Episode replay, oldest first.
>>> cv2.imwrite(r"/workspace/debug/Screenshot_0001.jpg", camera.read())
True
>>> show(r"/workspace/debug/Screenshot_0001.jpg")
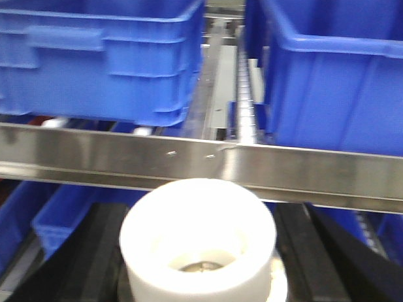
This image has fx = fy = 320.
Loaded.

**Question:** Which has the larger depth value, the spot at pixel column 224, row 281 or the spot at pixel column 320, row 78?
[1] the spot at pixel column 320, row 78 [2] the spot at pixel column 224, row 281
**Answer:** [1]

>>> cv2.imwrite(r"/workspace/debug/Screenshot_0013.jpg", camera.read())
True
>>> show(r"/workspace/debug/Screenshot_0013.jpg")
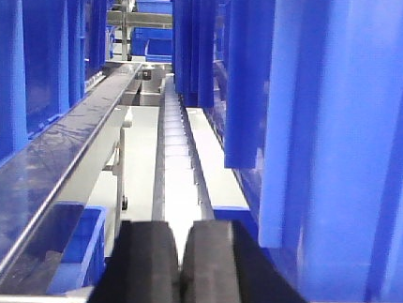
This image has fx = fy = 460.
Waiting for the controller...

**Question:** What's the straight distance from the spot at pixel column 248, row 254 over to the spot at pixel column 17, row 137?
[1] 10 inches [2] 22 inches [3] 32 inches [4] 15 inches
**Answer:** [1]

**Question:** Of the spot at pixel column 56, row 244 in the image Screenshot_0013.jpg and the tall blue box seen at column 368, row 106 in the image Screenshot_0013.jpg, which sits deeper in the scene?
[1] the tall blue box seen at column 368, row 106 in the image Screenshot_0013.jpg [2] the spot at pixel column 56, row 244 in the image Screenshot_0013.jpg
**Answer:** [2]

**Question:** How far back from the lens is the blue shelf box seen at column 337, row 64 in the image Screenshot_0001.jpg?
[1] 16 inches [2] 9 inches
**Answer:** [1]

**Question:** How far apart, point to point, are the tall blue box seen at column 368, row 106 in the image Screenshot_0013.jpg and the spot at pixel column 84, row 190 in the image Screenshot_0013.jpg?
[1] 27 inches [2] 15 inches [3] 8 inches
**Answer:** [3]

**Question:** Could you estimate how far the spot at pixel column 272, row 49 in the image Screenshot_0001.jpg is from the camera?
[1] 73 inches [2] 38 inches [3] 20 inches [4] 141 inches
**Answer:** [3]

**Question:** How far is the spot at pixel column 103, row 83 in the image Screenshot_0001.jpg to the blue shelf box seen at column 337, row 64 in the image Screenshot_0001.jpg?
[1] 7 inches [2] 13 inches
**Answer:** [2]

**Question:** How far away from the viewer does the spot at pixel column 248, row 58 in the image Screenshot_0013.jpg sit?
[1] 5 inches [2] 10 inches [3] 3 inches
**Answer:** [2]

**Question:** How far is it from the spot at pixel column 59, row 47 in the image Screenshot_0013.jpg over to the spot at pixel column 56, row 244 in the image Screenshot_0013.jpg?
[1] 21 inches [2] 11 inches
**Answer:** [2]

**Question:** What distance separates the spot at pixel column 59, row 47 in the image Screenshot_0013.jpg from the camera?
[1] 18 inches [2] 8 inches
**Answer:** [1]

